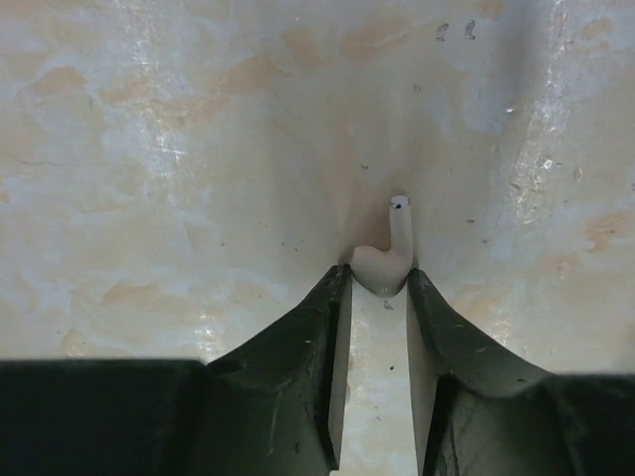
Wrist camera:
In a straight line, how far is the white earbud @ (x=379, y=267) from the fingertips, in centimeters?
The gap between the jaw tips and the white earbud @ (x=379, y=267) is about 0.5 cm.
